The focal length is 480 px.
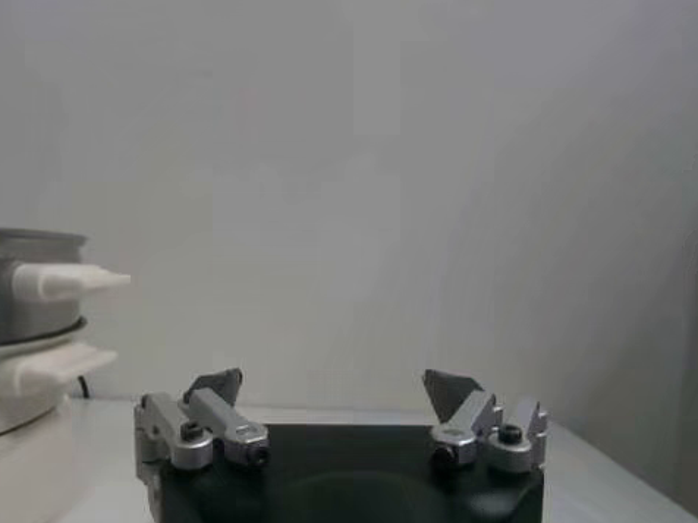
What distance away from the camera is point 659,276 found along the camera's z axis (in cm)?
69.3

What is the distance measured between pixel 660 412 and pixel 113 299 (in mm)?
779

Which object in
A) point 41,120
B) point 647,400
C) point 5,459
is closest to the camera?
point 5,459

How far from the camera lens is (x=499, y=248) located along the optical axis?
2.223 feet

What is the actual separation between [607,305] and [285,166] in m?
0.48

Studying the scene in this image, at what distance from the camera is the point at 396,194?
66.7 centimetres

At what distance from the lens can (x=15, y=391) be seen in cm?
27.9

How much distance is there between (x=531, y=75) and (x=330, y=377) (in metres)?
0.50

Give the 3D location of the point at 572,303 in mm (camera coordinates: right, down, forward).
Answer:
(307, 59, 686)

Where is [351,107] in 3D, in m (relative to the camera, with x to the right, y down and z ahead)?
(0.002, -0.210, 0.660)

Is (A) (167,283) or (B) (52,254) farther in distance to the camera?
(A) (167,283)

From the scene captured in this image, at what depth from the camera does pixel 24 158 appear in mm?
636

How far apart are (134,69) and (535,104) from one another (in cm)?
55.4

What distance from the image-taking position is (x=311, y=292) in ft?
2.17

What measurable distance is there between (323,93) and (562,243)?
0.39 m

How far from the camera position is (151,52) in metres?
0.64

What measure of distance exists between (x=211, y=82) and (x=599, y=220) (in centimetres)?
56.5

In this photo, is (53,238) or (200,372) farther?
(200,372)

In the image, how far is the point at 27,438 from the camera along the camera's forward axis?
0.30m

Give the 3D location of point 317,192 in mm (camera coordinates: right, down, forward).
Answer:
(-45, -94, 660)

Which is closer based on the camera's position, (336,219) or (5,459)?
(5,459)

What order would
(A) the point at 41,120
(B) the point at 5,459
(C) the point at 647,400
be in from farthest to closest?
1. (C) the point at 647,400
2. (A) the point at 41,120
3. (B) the point at 5,459

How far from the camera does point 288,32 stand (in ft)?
2.14
